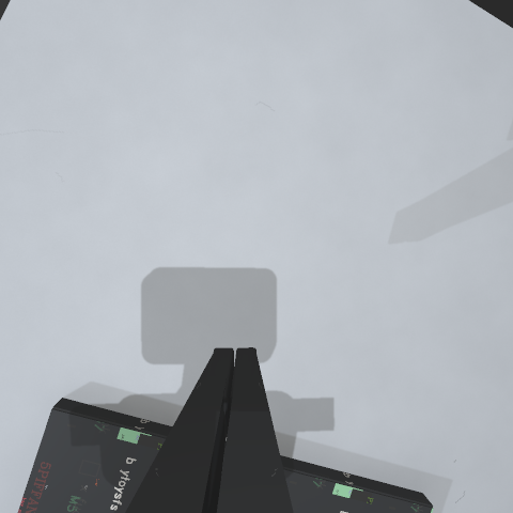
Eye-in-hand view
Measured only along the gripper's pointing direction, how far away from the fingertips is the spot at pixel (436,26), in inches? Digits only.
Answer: 4.3
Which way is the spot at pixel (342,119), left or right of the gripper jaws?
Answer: right
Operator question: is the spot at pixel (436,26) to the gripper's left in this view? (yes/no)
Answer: No
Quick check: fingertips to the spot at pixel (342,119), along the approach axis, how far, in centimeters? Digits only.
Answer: 9.0
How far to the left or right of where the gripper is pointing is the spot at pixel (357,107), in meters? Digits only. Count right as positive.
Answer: 0.068
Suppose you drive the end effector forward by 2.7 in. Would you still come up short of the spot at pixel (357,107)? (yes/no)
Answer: Yes
